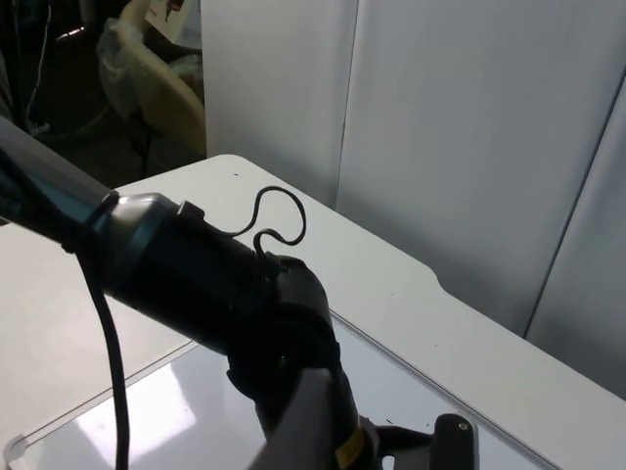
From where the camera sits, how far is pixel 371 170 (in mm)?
971

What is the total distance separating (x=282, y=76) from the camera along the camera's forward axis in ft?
3.40

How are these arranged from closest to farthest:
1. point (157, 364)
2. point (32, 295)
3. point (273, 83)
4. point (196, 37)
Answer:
point (157, 364)
point (32, 295)
point (273, 83)
point (196, 37)

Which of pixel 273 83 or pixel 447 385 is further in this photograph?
pixel 273 83

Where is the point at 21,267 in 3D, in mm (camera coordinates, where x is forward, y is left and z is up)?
(808, 391, -21)

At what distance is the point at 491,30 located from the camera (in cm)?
73.2

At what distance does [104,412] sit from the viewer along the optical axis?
0.62m

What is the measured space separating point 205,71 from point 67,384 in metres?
0.74

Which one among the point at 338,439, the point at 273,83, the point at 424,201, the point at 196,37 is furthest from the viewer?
the point at 196,37

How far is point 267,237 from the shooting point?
3.004ft

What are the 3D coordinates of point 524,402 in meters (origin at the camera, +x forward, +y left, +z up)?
(0.690, -0.244, -0.173)

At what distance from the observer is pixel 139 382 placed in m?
0.66

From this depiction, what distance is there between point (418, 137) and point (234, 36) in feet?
1.39

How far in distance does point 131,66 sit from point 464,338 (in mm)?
1555

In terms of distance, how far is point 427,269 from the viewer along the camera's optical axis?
0.89 metres

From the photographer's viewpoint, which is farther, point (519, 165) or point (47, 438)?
point (519, 165)

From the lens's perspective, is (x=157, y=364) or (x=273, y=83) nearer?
(x=157, y=364)

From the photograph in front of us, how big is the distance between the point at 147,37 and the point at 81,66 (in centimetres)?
117.5

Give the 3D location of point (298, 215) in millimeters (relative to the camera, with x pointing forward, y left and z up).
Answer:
(974, 22, 60)

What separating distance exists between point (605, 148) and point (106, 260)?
60.8 centimetres

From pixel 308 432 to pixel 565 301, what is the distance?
2.543ft

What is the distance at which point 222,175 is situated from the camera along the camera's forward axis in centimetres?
106.3

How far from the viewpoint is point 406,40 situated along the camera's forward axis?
82.6cm
